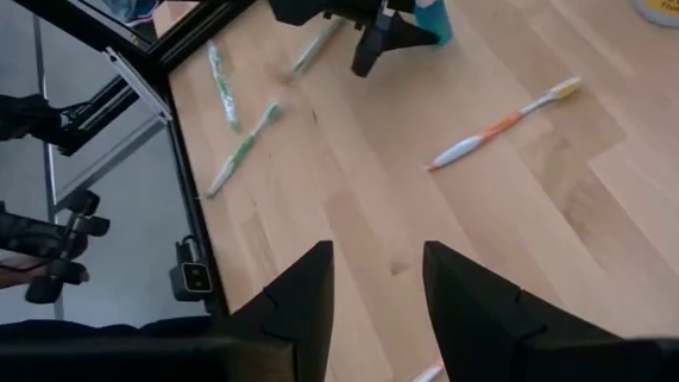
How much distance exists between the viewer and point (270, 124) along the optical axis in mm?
594

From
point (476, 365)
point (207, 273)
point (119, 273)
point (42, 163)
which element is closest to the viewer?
point (476, 365)

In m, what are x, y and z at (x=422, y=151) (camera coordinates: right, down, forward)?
(0.102, -0.048, 0.471)

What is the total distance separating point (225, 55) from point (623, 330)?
0.68 meters

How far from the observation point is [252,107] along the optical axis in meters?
0.62

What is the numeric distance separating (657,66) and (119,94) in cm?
85.7

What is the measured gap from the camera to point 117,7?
76.0 centimetres

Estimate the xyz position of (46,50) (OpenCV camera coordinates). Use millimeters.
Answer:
(-2216, -1064, 2945)

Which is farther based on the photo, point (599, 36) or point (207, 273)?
point (207, 273)

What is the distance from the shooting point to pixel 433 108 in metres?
0.48

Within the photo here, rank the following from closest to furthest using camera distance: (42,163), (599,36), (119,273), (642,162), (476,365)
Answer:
(476,365) < (642,162) < (599,36) < (119,273) < (42,163)

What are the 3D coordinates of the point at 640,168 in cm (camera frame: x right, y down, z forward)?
(29.3, -2.2, 36.6)

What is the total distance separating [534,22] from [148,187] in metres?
1.99

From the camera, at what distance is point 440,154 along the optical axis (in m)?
0.46

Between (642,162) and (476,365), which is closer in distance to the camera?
(476,365)

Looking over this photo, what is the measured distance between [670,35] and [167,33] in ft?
2.53

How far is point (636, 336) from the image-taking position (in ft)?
1.10

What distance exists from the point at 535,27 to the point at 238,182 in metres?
0.45

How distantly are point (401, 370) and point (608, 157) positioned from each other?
0.31m

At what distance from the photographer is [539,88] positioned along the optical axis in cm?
42.8

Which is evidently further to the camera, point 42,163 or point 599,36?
point 42,163

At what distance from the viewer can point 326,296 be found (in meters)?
0.08

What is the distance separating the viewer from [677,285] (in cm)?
33.2
